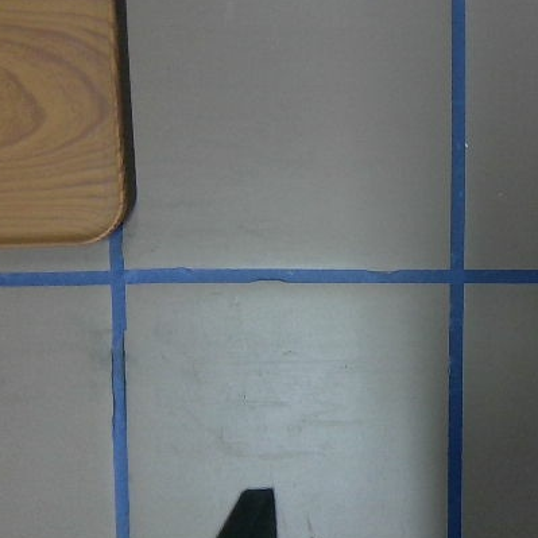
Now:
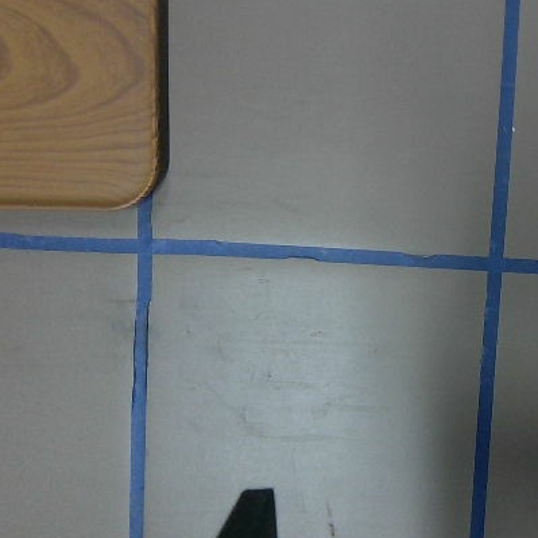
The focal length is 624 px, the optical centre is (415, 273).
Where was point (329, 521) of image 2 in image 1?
[310, 535]
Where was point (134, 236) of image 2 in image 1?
[106, 268]
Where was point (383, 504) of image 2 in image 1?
[362, 516]
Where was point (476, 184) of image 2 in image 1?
[434, 199]
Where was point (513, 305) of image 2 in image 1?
[476, 315]
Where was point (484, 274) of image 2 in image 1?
[447, 286]
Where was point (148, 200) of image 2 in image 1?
[119, 232]
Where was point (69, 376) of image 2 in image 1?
[50, 407]
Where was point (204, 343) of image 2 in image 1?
[179, 367]
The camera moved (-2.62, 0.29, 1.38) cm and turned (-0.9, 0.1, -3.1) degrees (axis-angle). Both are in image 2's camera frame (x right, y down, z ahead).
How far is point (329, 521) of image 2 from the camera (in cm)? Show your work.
Match in image 1: (310, 535)
Lens distortion: small
With the camera's turn undone = (310, 535) rotated by (0.9, -0.1, 3.1) degrees = (296, 518)
Parallax in x = 296 − 329 = -33 px
Pixels from centre = 296 − 415 = -119 px
Depth = (focal length × move right − pixels from centre × move ahead) / parallax = (624 × (-2.62) − (-119) × 1.38) / (-33) = (-1634.88 − (-164.22)) / (-33) = -1470.66 / (-33) = 44.6 cm
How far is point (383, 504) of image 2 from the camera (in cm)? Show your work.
Match in image 1: (362, 516)
Lens distortion: small
With the camera's turn undone = (362, 516) rotated by (0.9, -0.1, 3.1) degrees = (348, 502)
Parallax in x = 348 − 383 = -35 px
Pixels from centre = 348 − 415 = -67 px
Depth = (focal length × move right − pixels from centre × move ahead) / parallax = (624 × (-2.62) − (-67) × 1.38) / (-35) = (-1634.88 − (-92.46)) / (-35) = -1542.42 / (-35) = 44.1 cm
